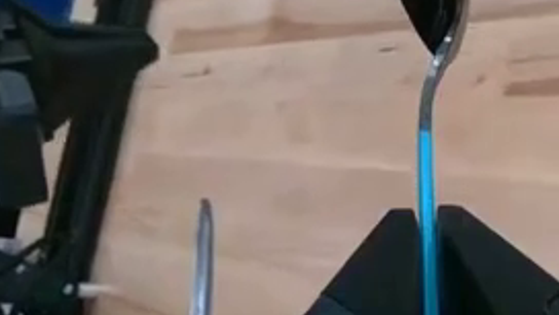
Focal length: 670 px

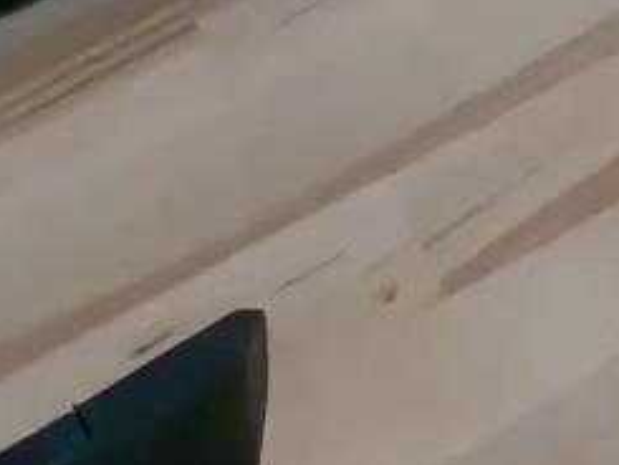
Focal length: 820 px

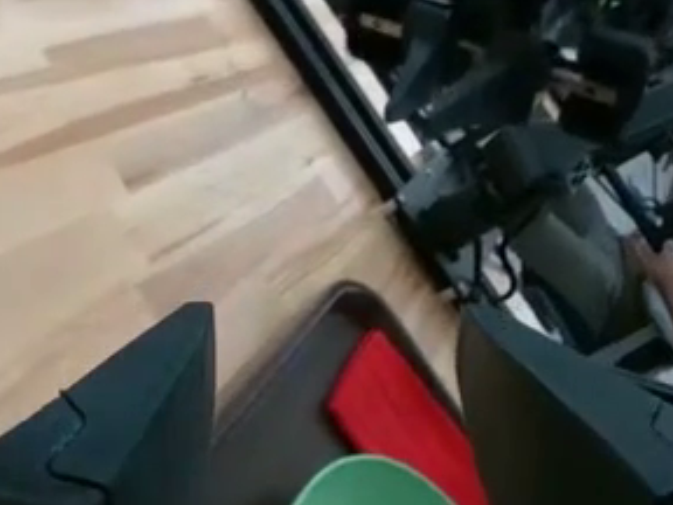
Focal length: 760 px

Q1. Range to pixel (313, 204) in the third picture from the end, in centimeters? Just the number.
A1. 43.6

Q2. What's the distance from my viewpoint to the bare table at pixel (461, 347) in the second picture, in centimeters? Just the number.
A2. 25.8

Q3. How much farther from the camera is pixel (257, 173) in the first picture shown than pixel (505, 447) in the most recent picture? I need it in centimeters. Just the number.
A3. 39.2

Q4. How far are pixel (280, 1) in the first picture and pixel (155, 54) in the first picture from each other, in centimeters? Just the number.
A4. 14.7

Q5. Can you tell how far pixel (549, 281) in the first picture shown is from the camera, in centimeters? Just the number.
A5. 7.4

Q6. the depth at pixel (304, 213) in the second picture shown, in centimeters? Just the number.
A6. 25.9

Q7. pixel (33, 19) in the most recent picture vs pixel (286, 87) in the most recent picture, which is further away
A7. pixel (286, 87) in the most recent picture

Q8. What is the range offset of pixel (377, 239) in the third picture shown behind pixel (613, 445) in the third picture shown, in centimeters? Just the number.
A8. 66.6

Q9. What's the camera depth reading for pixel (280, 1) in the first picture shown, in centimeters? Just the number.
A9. 50.7

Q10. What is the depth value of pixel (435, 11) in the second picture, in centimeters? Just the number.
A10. 26.6

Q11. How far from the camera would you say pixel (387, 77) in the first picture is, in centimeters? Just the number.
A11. 40.8

